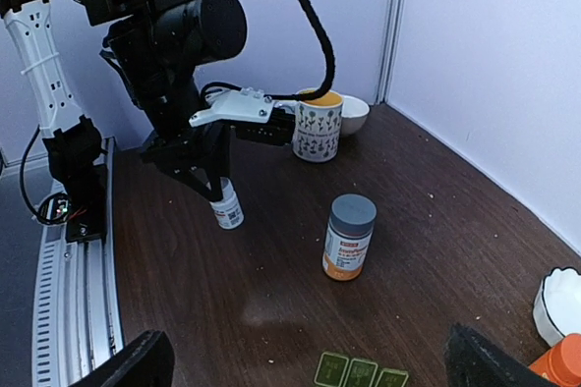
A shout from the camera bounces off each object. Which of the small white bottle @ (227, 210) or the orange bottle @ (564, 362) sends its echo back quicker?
the orange bottle
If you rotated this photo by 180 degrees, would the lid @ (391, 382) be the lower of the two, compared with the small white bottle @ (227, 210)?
no
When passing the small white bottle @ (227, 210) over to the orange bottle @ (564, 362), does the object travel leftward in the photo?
no
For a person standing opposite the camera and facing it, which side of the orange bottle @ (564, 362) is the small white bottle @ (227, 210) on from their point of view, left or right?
right
